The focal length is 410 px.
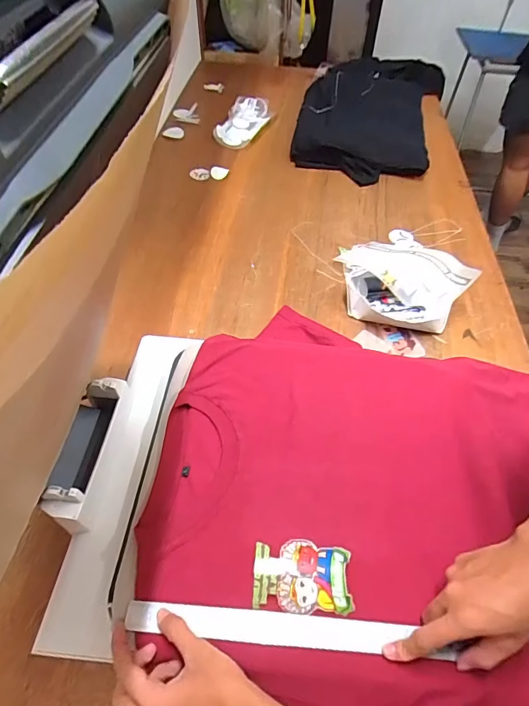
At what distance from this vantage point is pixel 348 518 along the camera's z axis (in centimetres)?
48.0

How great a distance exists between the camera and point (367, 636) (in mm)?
406

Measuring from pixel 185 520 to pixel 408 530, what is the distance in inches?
10.03

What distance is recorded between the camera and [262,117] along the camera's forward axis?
4.241ft

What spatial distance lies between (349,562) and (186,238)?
0.750 meters

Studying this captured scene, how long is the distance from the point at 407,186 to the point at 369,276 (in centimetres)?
49.2

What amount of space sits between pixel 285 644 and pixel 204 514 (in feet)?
0.492

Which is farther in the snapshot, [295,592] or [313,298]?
[313,298]

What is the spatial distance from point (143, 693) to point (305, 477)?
0.853 ft

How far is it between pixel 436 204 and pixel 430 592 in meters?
0.979

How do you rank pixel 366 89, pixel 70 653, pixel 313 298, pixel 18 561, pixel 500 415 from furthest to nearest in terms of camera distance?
pixel 366 89
pixel 313 298
pixel 500 415
pixel 18 561
pixel 70 653

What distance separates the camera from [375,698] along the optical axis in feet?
1.286

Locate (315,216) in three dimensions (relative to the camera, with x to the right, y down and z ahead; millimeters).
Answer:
(123, -328, 993)

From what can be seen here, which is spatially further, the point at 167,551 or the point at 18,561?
the point at 18,561

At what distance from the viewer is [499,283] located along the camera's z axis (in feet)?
2.950

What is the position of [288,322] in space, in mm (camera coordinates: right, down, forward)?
(45, -57, 780)

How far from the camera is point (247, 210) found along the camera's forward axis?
0.957 m

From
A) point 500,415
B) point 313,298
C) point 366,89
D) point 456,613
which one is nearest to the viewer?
point 456,613

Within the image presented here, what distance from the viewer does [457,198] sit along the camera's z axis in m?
1.099

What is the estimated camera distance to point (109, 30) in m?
0.222

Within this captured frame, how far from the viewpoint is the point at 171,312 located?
79.4 cm

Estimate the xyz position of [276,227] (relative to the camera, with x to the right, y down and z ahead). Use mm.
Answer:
(28, -293, 963)

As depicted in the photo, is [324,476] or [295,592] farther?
[324,476]
